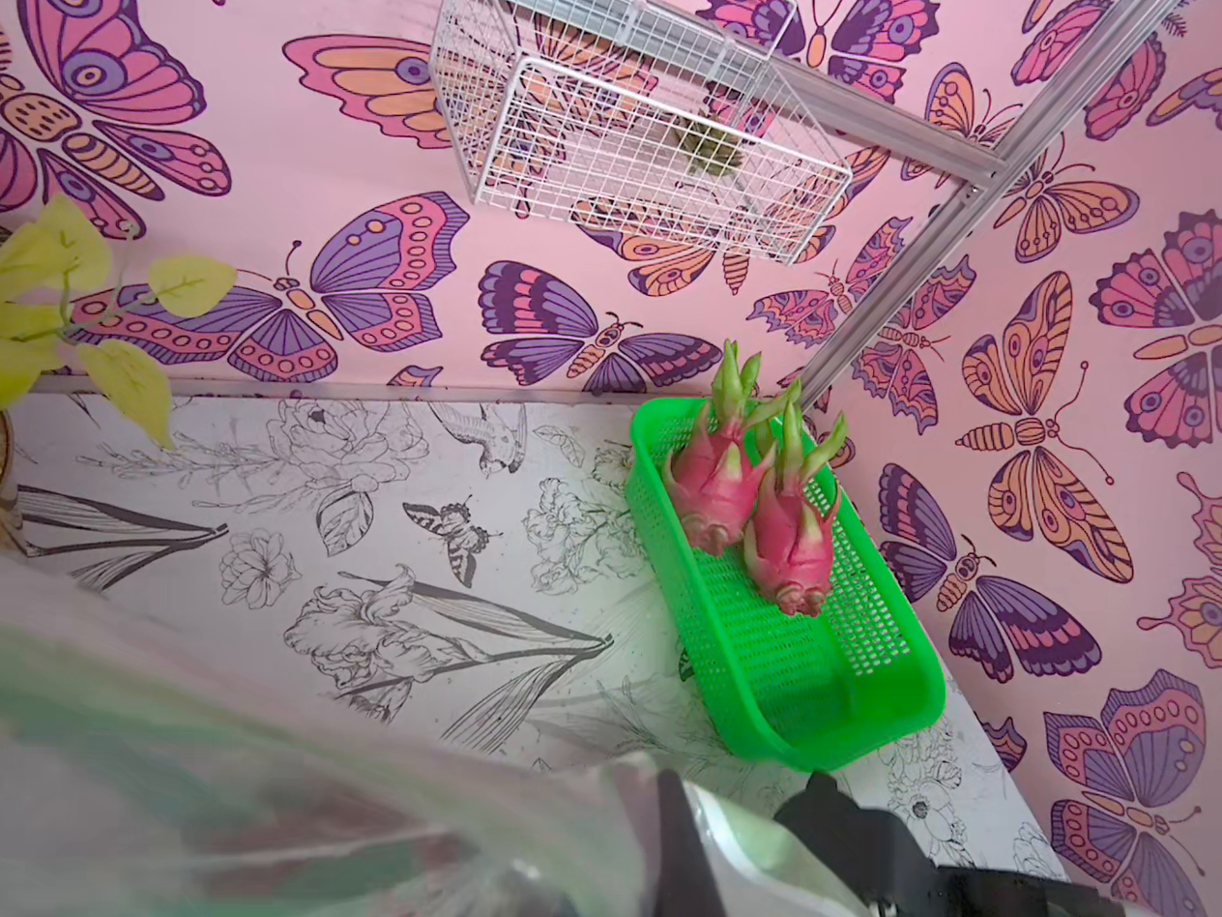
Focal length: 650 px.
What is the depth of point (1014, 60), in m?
0.690
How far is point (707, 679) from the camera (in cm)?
60.3
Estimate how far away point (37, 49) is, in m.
0.391
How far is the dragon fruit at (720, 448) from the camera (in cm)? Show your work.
True size ~ 9.1 cm
Edge pixels: (692, 434), (767, 472)
Apparent size = sqrt((767 - 692)**2 + (472 - 434)**2) = 84 px
Distance from the camera = focal length * true size / apparent size = 650 * 9.1 / 84 = 70.4 cm
